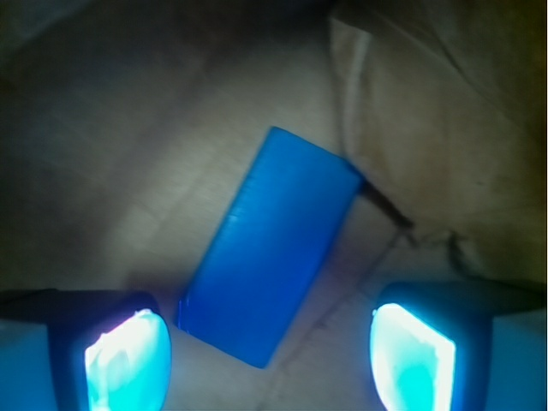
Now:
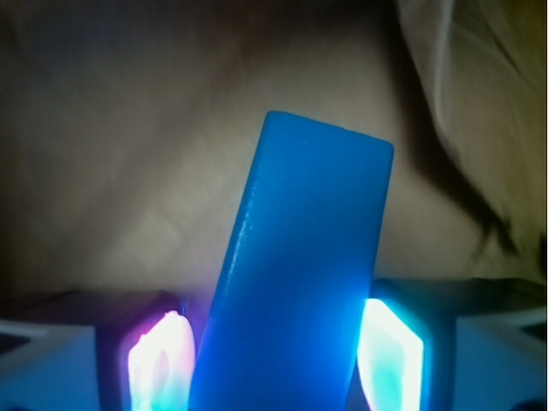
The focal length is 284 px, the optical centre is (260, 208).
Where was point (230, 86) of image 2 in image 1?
[195, 99]
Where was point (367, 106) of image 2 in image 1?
[314, 114]
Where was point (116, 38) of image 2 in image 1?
[95, 73]
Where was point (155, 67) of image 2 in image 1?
[129, 90]
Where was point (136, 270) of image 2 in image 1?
[126, 249]
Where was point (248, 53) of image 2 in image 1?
[210, 68]
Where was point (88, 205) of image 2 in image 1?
[86, 202]
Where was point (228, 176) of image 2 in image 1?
[195, 176]
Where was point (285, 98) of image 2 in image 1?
[243, 107]
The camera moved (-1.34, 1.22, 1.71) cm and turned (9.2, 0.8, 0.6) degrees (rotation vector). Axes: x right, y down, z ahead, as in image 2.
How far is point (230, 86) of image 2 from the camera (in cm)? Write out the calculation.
Same point in image 1: (195, 99)
Lens distortion: small
With the camera's turn undone = (195, 99) rotated by (-9.2, -0.8, -0.6) degrees = (193, 149)
Parallax in y = 149 - 86 = 63 px
Pixels from centre = 149 - 208 = -59 px
Depth = (focal length * move down - pixels from centre * move ahead) / parallax = (284 * 1.22 - (-59) * 1.71) / 63 = (346.48 - (-100.89)) / 63 = 447.37 / 63 = 7.1 cm
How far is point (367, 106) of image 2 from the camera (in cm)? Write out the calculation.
Same point in image 1: (314, 114)
Lens distortion: small
With the camera's turn undone = (314, 114) rotated by (-9.2, -0.8, -0.6) degrees = (307, 162)
Parallax in x = 307 - 367 = -60 px
Pixels from centre = 307 - 260 = 47 px
Depth = (focal length * move right - pixels from centre * move ahead) / parallax = (284 * (-1.34) - 47 * 1.71) / (-60) = (-380.56 - 80.37) / (-60) = -460.93 / (-60) = 7.7 cm
